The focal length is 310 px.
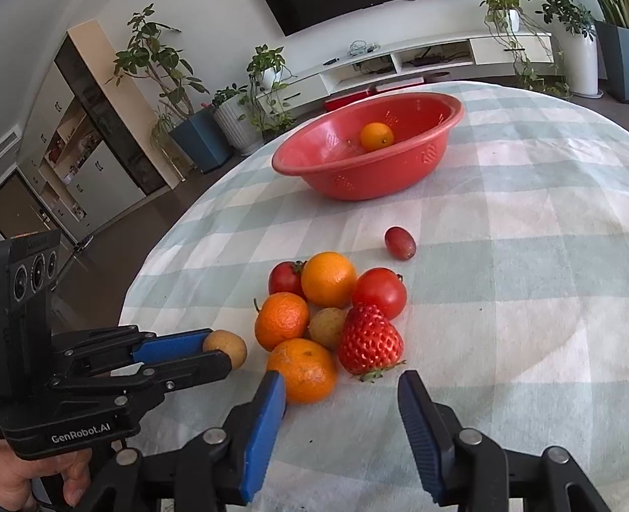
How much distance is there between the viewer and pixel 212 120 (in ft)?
7.81

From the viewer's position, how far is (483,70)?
1669mm

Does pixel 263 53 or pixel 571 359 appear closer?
pixel 571 359

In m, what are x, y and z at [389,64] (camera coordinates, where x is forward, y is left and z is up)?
(1.869, -0.496, 1.399)

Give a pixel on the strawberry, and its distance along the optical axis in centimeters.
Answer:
(369,341), 14.0 centimeters

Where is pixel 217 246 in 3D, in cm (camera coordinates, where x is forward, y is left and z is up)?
(35.1, 11.4, 1.3)

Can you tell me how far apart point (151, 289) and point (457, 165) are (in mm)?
383

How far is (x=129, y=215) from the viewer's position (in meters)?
3.39

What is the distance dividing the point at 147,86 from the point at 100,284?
1987 mm

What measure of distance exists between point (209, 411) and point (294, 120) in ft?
7.69

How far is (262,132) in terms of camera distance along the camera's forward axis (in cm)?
229.6

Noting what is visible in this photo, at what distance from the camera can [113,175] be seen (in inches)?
122.05

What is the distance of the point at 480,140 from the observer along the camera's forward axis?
0.29 meters

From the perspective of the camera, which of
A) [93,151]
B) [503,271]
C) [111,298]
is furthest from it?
[93,151]

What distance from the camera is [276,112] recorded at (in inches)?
81.62

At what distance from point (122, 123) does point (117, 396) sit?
3.43 m

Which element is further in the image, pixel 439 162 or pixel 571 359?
pixel 439 162

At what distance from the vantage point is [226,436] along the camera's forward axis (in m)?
0.07
